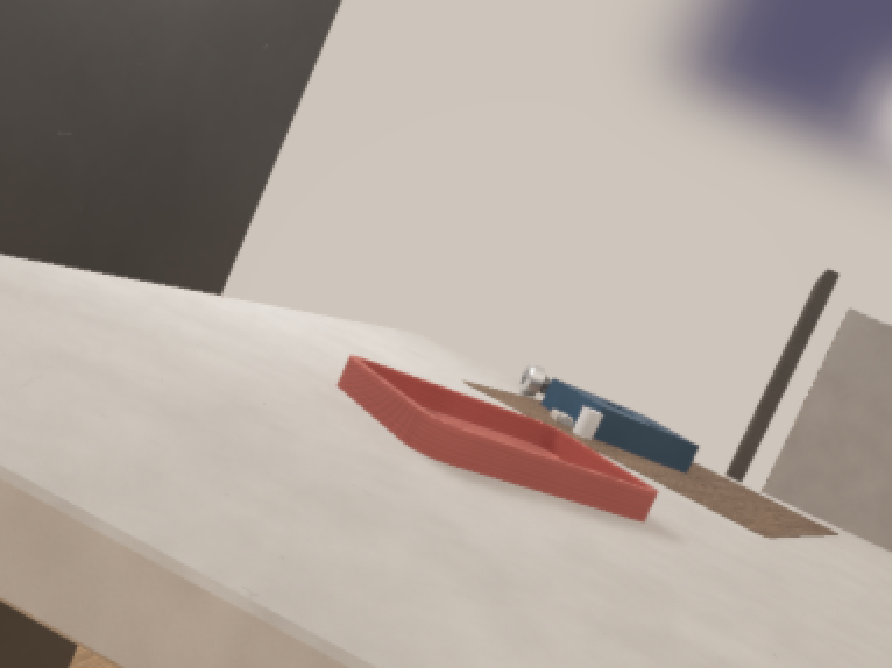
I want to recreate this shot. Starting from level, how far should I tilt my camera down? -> Roughly 4°
